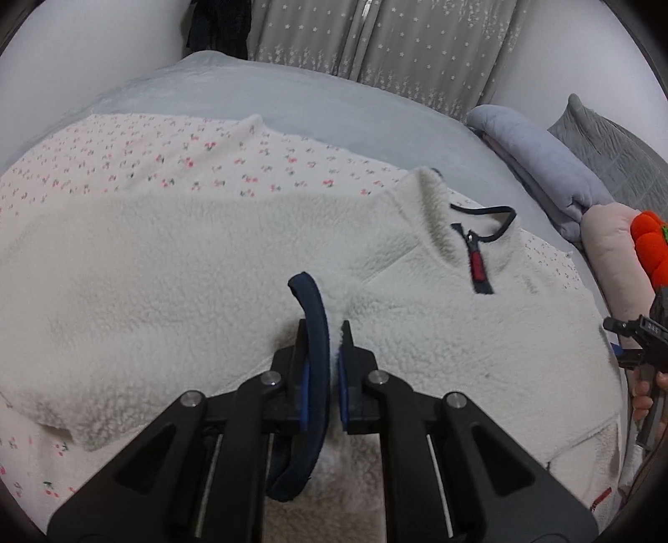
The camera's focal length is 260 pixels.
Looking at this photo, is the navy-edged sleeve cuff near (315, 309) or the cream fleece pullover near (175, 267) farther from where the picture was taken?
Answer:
cream fleece pullover
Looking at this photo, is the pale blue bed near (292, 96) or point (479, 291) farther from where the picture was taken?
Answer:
pale blue bed near (292, 96)
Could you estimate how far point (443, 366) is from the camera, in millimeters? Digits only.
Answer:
150
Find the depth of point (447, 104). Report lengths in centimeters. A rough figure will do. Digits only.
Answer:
152
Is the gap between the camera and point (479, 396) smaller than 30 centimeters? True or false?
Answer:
True
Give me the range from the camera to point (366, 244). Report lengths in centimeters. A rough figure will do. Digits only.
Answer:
21
